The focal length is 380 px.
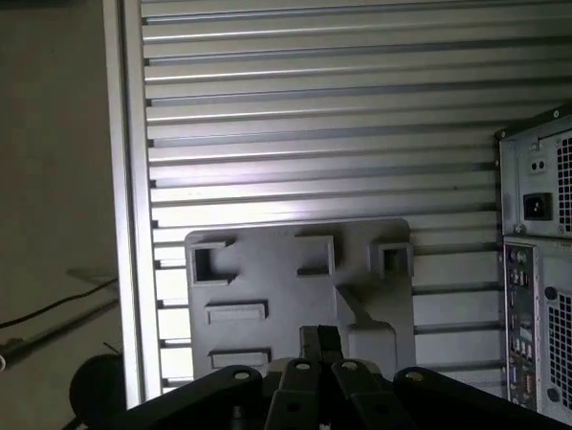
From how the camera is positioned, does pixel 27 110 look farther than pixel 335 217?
Yes

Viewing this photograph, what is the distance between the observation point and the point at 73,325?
60.1 centimetres

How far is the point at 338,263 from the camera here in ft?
1.192

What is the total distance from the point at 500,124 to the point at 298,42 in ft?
0.695

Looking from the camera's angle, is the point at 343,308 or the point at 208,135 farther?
the point at 208,135

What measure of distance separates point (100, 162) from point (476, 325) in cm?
114.0

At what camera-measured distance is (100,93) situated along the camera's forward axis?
1.171 metres

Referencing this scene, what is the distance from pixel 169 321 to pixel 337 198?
205 mm

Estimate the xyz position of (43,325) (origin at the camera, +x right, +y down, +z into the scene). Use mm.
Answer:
(-770, 349, 1182)

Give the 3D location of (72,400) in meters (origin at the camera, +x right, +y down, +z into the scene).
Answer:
(-0.677, 0.588, 1.173)

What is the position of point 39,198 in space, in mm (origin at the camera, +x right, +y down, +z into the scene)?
(-773, -51, 1180)

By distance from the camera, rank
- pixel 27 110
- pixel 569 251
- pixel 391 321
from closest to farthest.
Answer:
pixel 569 251 → pixel 391 321 → pixel 27 110

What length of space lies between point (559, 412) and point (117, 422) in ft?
1.126

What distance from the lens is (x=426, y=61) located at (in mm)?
368

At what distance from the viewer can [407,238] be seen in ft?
1.198

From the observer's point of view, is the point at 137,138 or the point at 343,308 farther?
the point at 137,138

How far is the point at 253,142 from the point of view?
373mm

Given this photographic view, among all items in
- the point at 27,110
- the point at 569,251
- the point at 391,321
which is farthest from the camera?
the point at 27,110

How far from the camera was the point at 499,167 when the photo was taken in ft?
1.188

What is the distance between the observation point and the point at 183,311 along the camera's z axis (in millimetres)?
371

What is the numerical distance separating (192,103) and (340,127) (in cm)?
14.6

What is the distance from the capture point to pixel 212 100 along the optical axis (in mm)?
373

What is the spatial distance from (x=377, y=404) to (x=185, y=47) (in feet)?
1.223
